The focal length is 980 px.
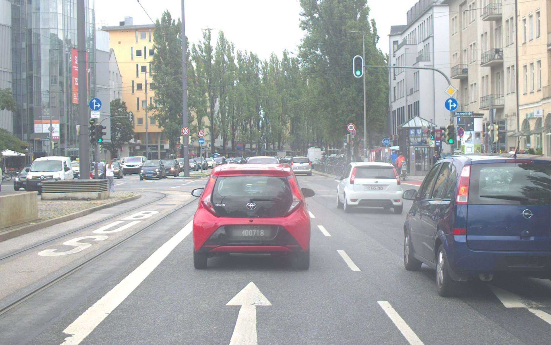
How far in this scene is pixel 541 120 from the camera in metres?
74.9

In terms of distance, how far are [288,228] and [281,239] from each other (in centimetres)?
17

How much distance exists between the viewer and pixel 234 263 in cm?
1440

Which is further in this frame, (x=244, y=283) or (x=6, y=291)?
(x=244, y=283)

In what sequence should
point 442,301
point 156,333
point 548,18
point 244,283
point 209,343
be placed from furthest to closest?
point 548,18 > point 244,283 > point 442,301 > point 156,333 > point 209,343

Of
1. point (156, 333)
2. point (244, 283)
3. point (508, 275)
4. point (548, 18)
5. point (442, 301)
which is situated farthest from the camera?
point (548, 18)

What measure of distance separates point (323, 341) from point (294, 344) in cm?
32

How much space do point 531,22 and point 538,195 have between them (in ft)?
228

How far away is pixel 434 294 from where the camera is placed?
11432 mm

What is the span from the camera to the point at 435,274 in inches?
524

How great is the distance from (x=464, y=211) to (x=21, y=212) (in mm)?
12701

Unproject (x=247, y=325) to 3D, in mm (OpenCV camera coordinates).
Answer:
(-244, 1433, 9104)

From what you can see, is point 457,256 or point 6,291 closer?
point 457,256

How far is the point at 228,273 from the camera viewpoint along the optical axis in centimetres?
1328

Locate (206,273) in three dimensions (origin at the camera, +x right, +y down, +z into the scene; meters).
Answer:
(-0.88, 1.36, 12.92)

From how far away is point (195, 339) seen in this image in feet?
27.4

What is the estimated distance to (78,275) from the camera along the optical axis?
507 inches

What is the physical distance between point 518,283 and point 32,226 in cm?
1261

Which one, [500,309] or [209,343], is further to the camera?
[500,309]

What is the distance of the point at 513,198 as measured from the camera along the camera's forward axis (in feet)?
34.8

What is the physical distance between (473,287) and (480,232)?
608mm

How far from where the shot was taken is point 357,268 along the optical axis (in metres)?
13.9

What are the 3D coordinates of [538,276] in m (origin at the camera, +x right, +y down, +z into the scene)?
(2.69, 1.08, 9.99)
